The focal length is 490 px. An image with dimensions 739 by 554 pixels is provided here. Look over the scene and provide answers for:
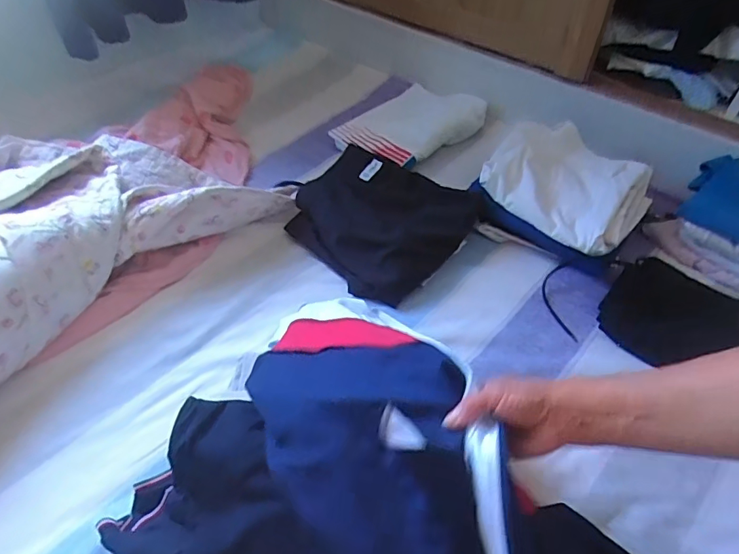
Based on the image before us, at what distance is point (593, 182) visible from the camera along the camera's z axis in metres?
0.788

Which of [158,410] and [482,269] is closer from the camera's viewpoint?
[158,410]

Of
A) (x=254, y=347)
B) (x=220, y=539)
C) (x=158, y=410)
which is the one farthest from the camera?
(x=254, y=347)

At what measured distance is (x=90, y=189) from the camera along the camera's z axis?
0.748 metres

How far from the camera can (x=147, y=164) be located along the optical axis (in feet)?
2.795

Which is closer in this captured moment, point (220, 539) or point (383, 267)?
point (220, 539)

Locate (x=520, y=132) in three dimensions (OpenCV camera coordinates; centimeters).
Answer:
(25.0, -24.0, 80.9)

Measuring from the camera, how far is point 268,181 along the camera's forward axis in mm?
973

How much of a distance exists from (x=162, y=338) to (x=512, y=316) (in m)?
0.520

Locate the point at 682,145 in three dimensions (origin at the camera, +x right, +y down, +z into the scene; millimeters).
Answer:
(556, -232, 867)

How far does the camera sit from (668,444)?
38.1cm

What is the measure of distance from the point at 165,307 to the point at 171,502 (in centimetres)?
31.8

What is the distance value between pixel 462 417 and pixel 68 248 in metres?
0.575

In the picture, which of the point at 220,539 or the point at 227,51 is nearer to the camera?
the point at 220,539

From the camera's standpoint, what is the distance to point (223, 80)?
1099 mm

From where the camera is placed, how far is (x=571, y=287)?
0.758 metres

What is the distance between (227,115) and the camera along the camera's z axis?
106.2cm

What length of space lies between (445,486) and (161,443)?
1.216 feet

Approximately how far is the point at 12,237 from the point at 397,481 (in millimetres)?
583

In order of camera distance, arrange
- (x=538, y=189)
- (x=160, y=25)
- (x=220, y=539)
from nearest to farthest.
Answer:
(x=220, y=539) < (x=538, y=189) < (x=160, y=25)

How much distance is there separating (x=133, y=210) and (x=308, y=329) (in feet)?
1.167

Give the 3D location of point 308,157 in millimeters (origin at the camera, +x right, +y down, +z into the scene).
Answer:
(-127, -252, 1023)

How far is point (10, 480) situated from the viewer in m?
0.574
